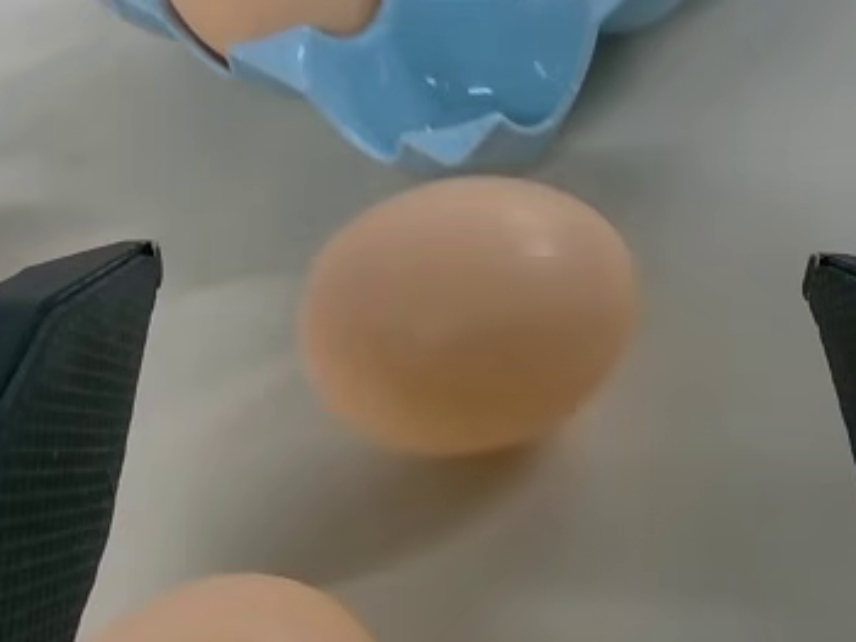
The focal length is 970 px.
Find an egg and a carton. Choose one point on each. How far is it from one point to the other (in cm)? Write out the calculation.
Egg: pixel (471, 311), depth ≈ 12.1 cm
Carton: pixel (491, 20), depth ≈ 18.0 cm
Gap in the image plane ≈ 4.9 cm
Depth gap = 18.0 − 12.1 = 5.9 cm
Distance = √(gap in the image plane² + depth gap²) = √(4.9² + 5.9²) = 7.7 cm
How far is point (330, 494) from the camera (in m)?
0.144
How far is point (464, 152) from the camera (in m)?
0.167
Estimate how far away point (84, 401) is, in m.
0.079
